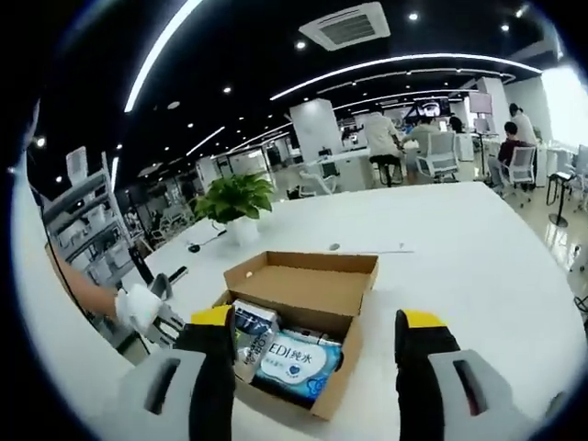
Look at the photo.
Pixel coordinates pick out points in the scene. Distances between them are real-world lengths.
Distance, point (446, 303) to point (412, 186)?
roughly 0.78 m

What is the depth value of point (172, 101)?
roughly 2.16 m

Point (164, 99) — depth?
roughly 1.98 m

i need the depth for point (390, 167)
roughly 2.68 m

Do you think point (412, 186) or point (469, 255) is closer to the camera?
point (469, 255)

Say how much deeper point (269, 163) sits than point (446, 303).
roughly 5.53 m

